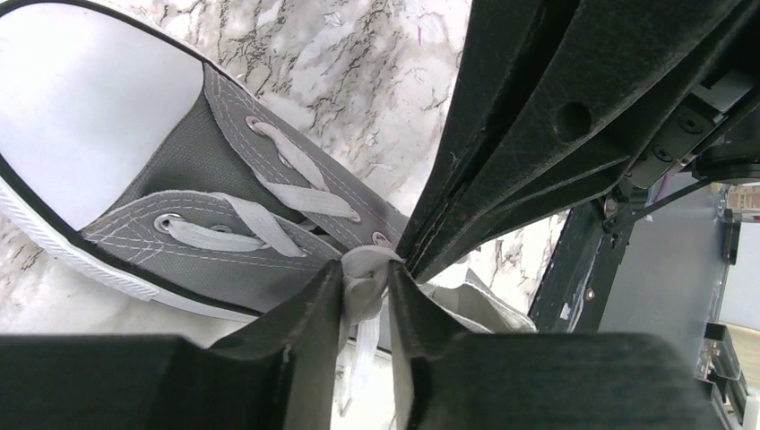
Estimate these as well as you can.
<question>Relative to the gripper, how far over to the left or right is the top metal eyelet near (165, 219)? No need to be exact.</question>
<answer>About 6 cm to the left, I think.</answer>
